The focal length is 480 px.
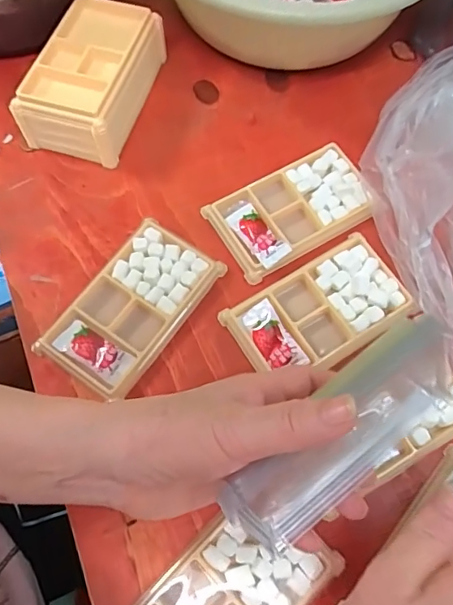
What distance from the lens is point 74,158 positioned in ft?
1.390

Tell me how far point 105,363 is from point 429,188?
268 millimetres

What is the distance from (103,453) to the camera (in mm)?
234

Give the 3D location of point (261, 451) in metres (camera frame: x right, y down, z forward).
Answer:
(0.016, 0.069, 0.221)

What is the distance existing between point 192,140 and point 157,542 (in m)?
0.327

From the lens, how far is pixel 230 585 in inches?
11.73

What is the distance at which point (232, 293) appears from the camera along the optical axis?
0.380 meters

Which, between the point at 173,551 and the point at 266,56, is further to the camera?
the point at 266,56

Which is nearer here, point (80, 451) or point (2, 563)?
point (80, 451)

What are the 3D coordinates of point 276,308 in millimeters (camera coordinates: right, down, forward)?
(38, 4, 362)

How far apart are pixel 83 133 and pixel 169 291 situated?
0.147 m

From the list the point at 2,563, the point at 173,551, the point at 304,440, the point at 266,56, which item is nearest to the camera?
the point at 304,440

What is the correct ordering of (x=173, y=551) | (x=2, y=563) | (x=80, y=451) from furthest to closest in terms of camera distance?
1. (x=2, y=563)
2. (x=173, y=551)
3. (x=80, y=451)

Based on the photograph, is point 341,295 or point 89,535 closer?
point 89,535

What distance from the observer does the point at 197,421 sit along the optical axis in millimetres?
224

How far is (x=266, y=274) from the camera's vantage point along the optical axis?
38.4 centimetres

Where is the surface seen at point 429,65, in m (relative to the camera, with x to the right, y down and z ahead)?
(0.152, -0.178, 0.358)

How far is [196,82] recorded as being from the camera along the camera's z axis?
455 mm

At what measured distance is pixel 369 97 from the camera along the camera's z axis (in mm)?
451

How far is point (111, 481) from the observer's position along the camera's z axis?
23.8cm

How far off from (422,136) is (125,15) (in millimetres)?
274

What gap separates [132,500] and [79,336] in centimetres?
14.5

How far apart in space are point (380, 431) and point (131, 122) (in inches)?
13.08
